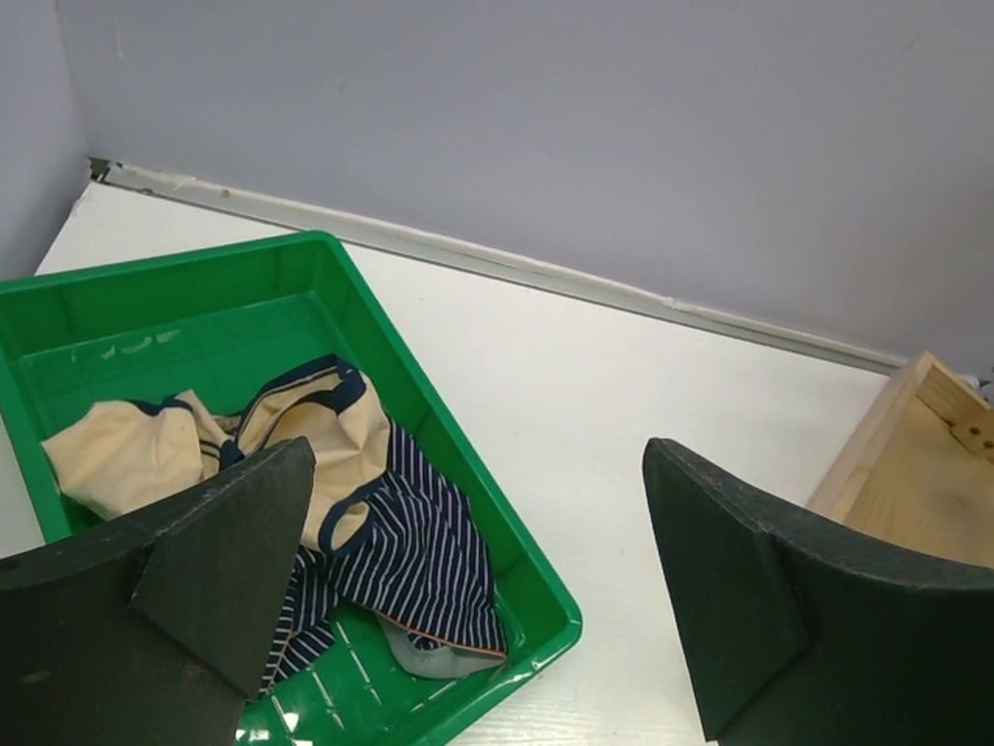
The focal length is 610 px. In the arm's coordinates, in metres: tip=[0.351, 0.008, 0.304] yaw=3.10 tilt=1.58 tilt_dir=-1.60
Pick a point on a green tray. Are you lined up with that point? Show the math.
Green tray: pixel (466, 451)
Spot straight below the gripper: (331, 703)
Offset right in the image ≈ 0.059 m
Offset up in the image ≈ 0.152 m
Image right, in the arm's axes = (cos(yaw), sin(yaw)) = (cos(3.10), sin(3.10)) = (-0.999, 0.042)
Image up, in the arm's axes = (-sin(yaw), cos(yaw)) = (-0.042, -0.999)
Move = offset right × image right + offset up × image up = 0.059 × (-0.999, 0.042) + 0.152 × (-0.042, -0.999) = (-0.065, -0.149) m
Target = tip + move = (0.351, 0.008) + (-0.065, -0.149) = (0.286, -0.141) m
Distance to move = √((-0.065)² + (-0.149)²) = 0.163 m
Lined up (within 0.02 m)? 0.163 ≥ 0.02, so no
